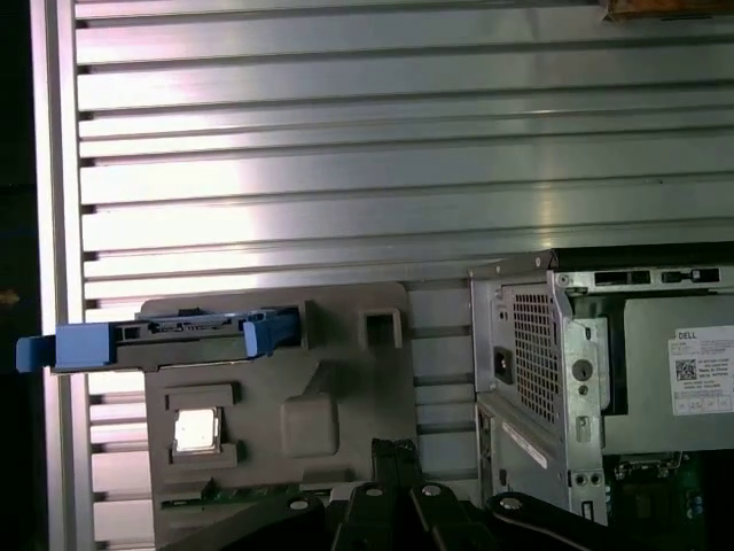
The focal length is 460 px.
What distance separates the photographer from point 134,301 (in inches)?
14.78

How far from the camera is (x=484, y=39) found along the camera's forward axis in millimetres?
384

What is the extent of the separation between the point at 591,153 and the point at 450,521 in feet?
1.225

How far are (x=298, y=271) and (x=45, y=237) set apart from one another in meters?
0.214

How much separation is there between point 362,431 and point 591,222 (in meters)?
0.259

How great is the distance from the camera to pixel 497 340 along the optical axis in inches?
13.63

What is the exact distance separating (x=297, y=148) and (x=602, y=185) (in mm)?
261

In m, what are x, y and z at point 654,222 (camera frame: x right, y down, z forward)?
(0.245, -0.050, 0.383)

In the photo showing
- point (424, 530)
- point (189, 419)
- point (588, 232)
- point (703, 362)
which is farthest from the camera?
point (588, 232)

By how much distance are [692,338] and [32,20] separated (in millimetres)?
533

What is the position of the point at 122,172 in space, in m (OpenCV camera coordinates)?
(-0.206, -0.091, 0.379)

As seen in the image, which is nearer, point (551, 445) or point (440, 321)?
point (551, 445)

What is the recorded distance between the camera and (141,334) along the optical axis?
22.2 centimetres

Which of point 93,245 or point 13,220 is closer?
point 93,245

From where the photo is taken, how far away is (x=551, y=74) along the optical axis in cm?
38.5

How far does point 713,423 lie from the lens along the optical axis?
0.220 meters

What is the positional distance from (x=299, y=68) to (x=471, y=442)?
0.345m

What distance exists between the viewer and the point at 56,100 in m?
0.382

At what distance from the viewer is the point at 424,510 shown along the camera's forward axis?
0.334 feet

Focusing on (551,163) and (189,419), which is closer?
(189,419)

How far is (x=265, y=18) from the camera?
0.383m

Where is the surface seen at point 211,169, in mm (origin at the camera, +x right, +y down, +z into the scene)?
(-130, -93, 379)

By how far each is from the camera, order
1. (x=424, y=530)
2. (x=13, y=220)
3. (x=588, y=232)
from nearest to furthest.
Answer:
(x=424, y=530) → (x=588, y=232) → (x=13, y=220)
